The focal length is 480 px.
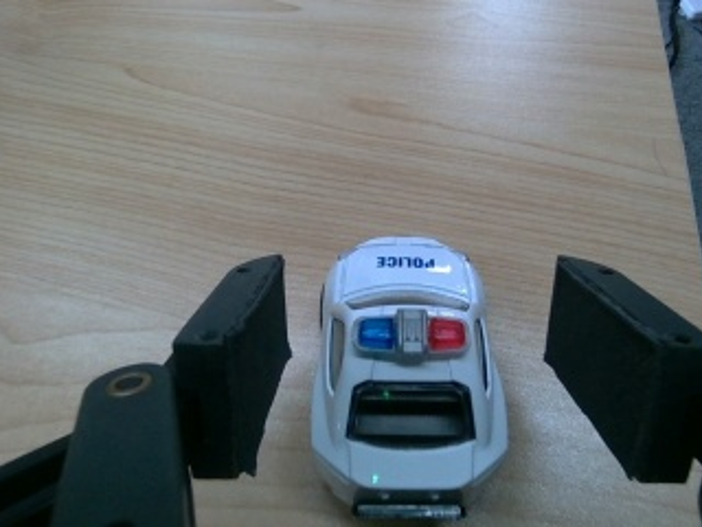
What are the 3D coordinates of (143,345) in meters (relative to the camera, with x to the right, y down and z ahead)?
(-0.056, 0.022, 0.132)

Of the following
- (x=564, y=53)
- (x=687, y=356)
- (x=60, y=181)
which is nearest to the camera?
(x=687, y=356)

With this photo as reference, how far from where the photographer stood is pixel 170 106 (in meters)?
0.18

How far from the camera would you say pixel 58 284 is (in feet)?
0.47

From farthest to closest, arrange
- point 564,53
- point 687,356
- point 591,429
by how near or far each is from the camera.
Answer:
point 564,53
point 591,429
point 687,356

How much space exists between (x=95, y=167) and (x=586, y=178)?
0.541ft

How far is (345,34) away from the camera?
0.20m

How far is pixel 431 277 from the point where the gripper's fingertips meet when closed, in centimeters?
0.6

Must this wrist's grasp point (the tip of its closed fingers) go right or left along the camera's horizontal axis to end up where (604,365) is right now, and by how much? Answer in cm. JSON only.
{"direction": "right", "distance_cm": 2.7}

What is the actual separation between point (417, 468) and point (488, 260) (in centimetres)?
7.1

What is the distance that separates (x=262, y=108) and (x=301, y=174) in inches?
1.40

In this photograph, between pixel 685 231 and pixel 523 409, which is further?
pixel 685 231

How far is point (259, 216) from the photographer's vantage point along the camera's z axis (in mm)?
152

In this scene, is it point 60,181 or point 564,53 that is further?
point 564,53

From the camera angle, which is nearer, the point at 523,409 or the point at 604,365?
the point at 604,365

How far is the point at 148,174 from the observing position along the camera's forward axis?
0.16 metres

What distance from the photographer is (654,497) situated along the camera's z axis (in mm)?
106

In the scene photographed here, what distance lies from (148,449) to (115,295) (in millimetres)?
97

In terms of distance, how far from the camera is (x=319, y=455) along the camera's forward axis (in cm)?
9.2

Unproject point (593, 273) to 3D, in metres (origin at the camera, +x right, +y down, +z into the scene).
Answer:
(0.045, 0.002, 0.085)

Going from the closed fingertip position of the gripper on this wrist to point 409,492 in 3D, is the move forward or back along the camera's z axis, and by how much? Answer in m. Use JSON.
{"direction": "back", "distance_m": 0.024}

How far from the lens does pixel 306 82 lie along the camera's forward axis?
0.18m

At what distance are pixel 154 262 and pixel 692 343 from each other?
0.14 metres

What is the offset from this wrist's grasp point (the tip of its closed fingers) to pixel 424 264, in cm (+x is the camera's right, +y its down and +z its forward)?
(0.3, -0.6, 0.6)

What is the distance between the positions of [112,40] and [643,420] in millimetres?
225

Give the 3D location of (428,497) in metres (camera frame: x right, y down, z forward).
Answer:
(0.015, 0.044, 0.088)

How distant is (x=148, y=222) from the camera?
153 millimetres
